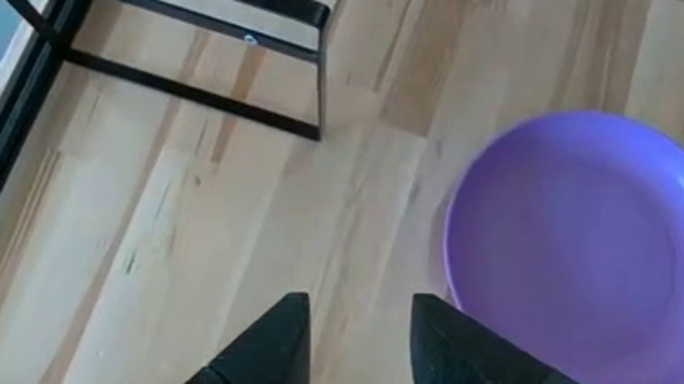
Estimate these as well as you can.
How far does the purple plate at (592, 279) lie from the point of view of this shot?
16.1 inches.
Compare the spot at (572, 357) with the spot at (367, 15): which one is closer to the camera?
The spot at (572, 357).
Can you tell how far the spot at (220, 314) is from the camera?
15.4 inches.
Tell me how far into the scene the spot at (238, 185) sits, measured from the camera.
16.4 inches.
Is the spot at (118, 259) less than 7 inches out from the lens? True or false?
False.
Estimate depth: the spot at (298, 111).
17.1 inches.
i need the depth for the spot at (185, 332)
15.2 inches.
